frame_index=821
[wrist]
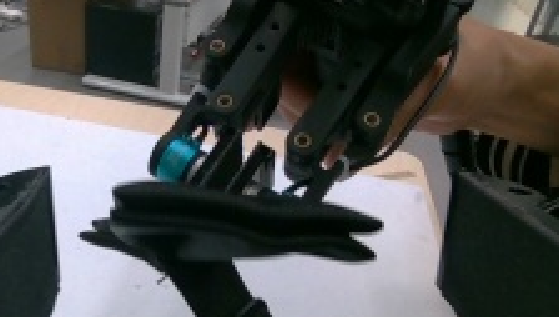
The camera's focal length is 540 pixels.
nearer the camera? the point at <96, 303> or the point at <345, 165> point at <345, 165>
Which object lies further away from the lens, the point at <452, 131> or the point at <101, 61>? point at <101, 61>
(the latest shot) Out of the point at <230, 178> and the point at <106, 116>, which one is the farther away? point at <106, 116>
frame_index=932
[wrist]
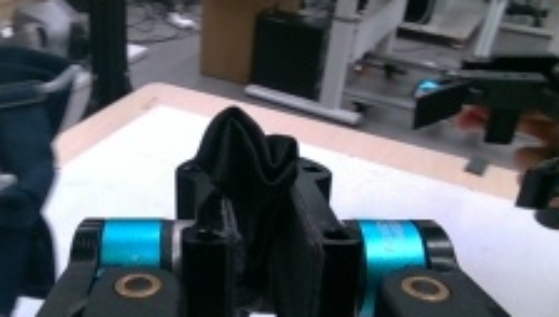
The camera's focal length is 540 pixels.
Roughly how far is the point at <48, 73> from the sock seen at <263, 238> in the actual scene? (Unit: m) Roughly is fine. 0.16
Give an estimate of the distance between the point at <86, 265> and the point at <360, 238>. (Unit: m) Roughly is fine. 0.04
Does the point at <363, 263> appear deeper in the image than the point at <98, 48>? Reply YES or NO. NO
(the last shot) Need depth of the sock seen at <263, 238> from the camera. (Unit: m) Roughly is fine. 0.11
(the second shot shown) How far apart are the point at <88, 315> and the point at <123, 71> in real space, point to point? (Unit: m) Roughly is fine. 1.53
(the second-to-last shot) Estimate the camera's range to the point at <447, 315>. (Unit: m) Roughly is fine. 0.40
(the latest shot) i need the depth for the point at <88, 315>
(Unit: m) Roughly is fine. 0.06
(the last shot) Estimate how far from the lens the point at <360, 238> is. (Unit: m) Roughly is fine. 0.08
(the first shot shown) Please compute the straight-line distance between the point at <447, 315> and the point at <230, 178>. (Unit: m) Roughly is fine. 0.28
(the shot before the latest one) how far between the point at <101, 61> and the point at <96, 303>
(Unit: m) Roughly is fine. 1.96
